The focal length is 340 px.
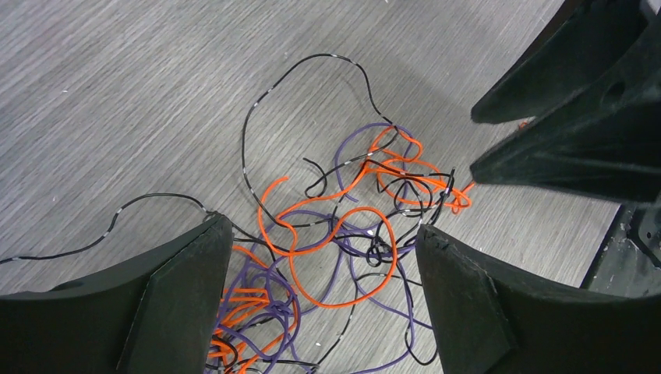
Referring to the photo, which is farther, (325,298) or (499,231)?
(499,231)

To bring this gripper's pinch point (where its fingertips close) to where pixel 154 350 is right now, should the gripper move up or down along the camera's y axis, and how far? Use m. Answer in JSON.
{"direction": "down", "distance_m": 0.022}

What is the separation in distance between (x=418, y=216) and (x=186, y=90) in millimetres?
177

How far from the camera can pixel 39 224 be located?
173 millimetres

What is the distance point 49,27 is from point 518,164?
0.258 metres

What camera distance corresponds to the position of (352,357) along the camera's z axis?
223mm

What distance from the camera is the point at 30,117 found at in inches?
6.90

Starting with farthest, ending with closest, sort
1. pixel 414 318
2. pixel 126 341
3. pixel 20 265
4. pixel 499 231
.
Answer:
pixel 499 231
pixel 414 318
pixel 20 265
pixel 126 341

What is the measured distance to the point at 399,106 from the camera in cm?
24.9

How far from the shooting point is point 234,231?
20.5cm

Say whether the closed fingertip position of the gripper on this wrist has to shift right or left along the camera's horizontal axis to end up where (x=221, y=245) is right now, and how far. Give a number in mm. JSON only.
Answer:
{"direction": "left", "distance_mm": 40}

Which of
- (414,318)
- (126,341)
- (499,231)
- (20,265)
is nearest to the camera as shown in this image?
(126,341)

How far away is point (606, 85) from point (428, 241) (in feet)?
0.298

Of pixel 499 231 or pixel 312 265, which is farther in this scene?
pixel 499 231

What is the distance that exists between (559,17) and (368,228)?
16.0cm

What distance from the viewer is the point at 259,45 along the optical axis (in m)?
0.218

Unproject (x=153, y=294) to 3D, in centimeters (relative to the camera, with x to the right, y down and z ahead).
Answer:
(-4.3, 2.6, 8.1)

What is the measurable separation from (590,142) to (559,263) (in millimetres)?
185

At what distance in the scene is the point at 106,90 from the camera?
187 mm

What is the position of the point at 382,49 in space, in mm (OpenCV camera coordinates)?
(38, -102, 247)

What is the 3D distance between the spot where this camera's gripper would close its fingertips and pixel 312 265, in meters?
0.077

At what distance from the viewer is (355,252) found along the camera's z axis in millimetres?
224

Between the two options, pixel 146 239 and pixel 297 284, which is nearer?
pixel 146 239

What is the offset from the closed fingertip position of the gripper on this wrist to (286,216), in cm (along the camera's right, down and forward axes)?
(-2.5, 0.0, 6.7)

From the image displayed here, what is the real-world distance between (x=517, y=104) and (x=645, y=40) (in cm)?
8.8

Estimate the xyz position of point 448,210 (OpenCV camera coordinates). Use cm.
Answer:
(9.0, 1.7, 25.6)

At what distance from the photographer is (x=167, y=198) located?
0.194 m
